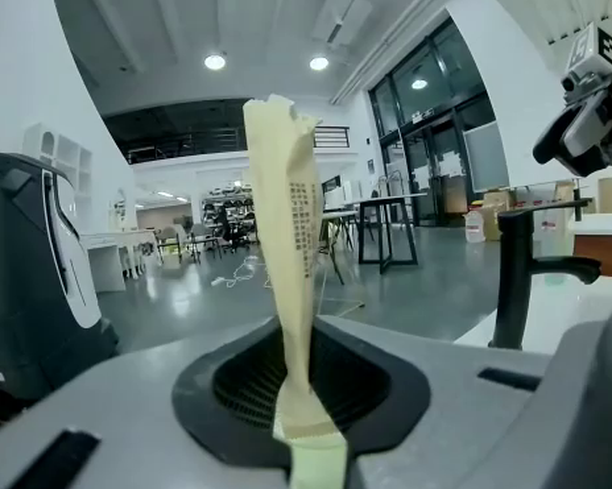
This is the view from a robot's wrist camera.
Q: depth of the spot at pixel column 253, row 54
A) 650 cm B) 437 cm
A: B) 437 cm
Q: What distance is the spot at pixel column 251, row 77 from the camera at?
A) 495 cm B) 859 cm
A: A) 495 cm
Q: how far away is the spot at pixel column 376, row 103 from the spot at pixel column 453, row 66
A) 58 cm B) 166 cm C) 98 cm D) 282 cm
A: D) 282 cm
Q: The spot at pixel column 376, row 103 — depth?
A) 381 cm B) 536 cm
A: B) 536 cm
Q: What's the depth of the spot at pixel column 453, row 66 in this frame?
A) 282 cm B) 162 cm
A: A) 282 cm
